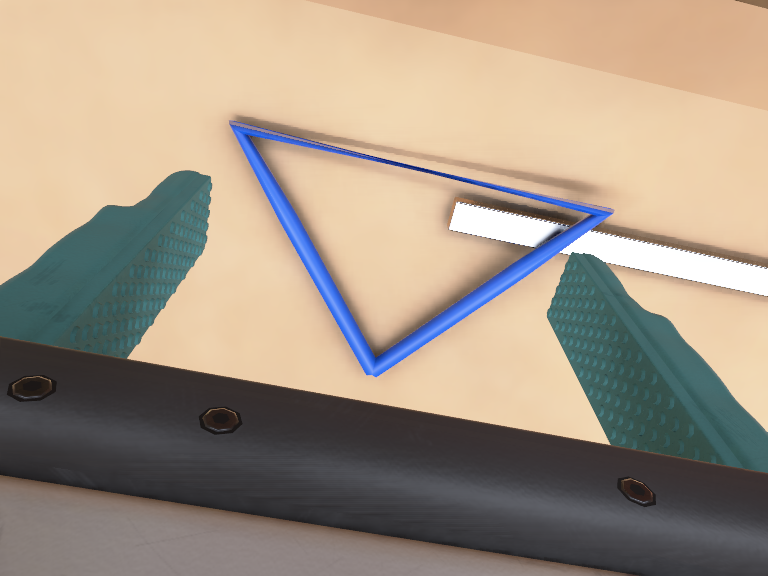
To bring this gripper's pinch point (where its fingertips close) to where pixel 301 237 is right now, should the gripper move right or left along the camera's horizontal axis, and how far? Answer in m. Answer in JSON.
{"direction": "left", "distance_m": 0.043}

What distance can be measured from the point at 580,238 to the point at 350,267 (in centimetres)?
11.9

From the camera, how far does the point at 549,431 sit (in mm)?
365

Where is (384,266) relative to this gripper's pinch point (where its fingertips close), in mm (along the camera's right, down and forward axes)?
(-1, 0, 132)

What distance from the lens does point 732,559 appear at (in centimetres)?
6.6

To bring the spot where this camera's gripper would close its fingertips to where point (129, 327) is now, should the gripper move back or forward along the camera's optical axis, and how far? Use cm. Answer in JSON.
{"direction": "back", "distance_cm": 6.0}

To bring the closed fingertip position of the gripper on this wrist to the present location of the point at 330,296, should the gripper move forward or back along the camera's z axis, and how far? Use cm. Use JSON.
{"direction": "forward", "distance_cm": 12.9}

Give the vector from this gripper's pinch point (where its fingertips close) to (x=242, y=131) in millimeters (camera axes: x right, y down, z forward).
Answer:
(-67, -61, 92)

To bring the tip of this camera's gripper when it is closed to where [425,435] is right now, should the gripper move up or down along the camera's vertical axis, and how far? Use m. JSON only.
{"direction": "down", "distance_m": 0.030}

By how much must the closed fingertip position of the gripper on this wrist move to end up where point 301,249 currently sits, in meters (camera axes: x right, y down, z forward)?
(-0.043, -0.008, 0.118)

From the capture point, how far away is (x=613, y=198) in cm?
30.1

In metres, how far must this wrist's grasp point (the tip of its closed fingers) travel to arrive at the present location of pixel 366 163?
0.119

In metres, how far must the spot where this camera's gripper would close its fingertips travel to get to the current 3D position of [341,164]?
0.121

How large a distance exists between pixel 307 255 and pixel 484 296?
0.307 feet

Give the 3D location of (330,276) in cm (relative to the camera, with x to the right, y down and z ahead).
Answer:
(-2.8, -0.6, 31.4)

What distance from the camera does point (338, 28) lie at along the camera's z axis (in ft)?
0.876

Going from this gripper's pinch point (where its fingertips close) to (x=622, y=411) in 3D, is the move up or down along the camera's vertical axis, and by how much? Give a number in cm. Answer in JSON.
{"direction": "down", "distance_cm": 4.0}

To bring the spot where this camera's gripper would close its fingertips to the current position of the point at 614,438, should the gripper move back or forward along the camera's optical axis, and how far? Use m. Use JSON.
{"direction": "back", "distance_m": 0.047}

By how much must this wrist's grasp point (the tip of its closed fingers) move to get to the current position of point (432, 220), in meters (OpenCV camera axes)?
(0.024, -0.023, 0.121)
